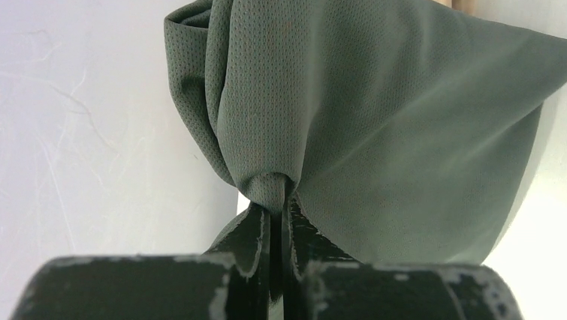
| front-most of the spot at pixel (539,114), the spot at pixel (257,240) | spot at pixel (257,240) |
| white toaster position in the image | Not in the image. |
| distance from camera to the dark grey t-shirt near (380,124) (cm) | 15 |
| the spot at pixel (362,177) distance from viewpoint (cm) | 16 |
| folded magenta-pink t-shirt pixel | Not in the image. |
